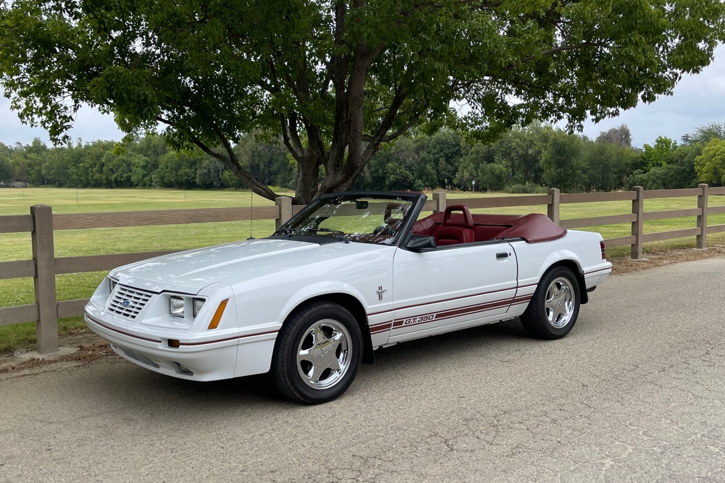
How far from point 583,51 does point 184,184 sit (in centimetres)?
6185

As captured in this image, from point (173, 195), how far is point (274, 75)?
216 feet

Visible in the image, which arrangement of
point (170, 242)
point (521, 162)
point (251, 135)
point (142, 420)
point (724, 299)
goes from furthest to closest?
point (521, 162)
point (170, 242)
point (251, 135)
point (724, 299)
point (142, 420)

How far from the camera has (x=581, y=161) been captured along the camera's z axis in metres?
75.1

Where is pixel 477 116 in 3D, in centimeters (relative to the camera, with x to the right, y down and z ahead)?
(269, -293, 1447)

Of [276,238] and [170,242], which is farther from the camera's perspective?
[170,242]

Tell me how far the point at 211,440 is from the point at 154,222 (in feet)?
10.8

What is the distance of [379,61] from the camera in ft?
39.2

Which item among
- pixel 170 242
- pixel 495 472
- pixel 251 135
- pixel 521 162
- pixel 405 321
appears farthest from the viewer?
pixel 521 162

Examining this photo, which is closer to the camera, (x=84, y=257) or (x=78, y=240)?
(x=84, y=257)

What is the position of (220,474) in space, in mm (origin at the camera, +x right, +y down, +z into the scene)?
(-792, 1297, 3439)

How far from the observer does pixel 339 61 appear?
11586mm

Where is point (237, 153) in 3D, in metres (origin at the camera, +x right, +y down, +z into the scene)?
(-7.79, -5.47, 38.47)

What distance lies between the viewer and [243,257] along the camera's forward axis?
4.87 metres

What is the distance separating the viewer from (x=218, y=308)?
4027mm

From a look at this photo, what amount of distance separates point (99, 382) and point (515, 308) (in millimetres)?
3859

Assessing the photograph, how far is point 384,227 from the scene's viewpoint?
547 centimetres

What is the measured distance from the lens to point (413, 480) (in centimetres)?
335

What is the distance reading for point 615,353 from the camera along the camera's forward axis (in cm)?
591

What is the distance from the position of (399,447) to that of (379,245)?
1.87 m

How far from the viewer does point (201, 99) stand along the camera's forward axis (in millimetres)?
10609

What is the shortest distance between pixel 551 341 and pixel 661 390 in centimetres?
170

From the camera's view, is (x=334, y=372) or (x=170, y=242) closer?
(x=334, y=372)
